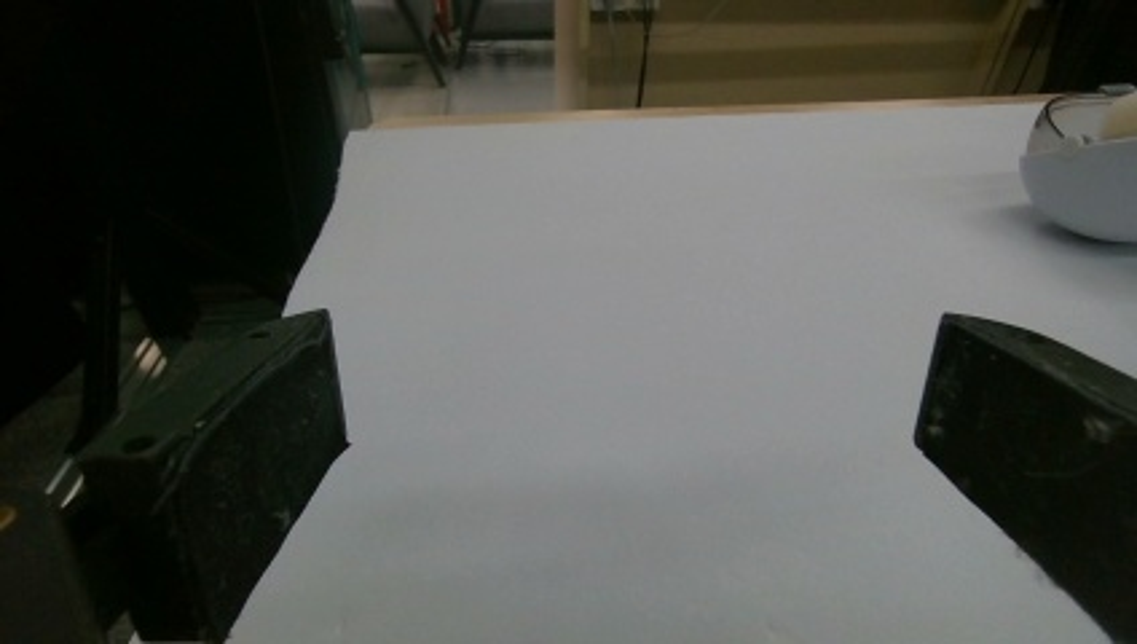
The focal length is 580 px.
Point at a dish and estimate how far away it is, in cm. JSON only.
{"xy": [1087, 183], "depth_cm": 25.2}
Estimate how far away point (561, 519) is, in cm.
16.3
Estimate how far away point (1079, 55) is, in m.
1.456
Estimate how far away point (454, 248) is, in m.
0.284
